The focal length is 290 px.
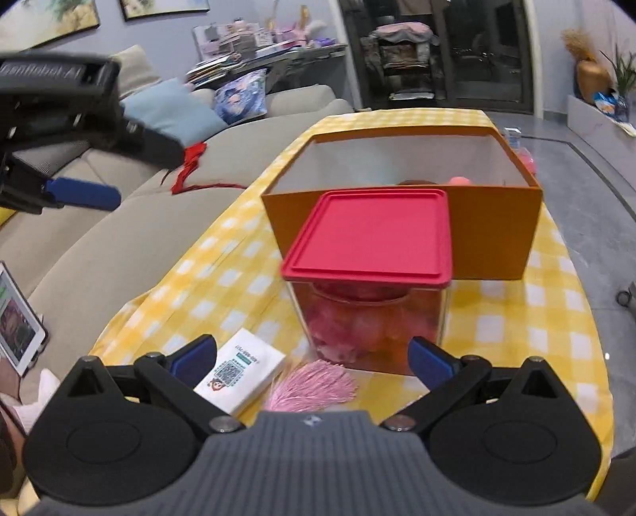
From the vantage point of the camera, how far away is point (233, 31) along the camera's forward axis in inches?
60.40

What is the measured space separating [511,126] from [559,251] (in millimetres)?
2126

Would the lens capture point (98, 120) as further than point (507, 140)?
No

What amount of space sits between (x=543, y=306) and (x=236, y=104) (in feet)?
4.82

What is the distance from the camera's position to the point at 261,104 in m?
1.27

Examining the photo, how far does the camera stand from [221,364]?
275 millimetres

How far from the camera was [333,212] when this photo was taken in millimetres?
252

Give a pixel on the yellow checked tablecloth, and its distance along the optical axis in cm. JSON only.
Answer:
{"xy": [528, 317], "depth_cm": 24.0}

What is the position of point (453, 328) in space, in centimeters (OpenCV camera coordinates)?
(13.6, 6.0, 26.0)

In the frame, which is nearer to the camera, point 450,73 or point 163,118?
point 163,118

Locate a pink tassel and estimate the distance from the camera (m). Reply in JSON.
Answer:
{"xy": [314, 384], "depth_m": 0.244}

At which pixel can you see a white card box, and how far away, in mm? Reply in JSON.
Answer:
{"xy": [240, 375], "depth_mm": 261}

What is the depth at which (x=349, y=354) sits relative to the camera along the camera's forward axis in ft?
0.81

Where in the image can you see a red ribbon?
[190, 162]

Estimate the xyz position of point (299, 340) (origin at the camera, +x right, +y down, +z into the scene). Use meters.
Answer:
(-0.014, 0.076, 0.296)

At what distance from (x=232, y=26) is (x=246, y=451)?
2.35m

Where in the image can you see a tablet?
(17, 317)

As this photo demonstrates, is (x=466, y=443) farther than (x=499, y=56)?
No

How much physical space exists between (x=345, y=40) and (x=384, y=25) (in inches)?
15.41

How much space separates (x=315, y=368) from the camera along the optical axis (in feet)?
0.84

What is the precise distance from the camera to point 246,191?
24.40 inches

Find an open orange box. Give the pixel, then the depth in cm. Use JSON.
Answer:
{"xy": [493, 237], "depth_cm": 25.6}

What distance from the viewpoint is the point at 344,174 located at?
0.48 metres
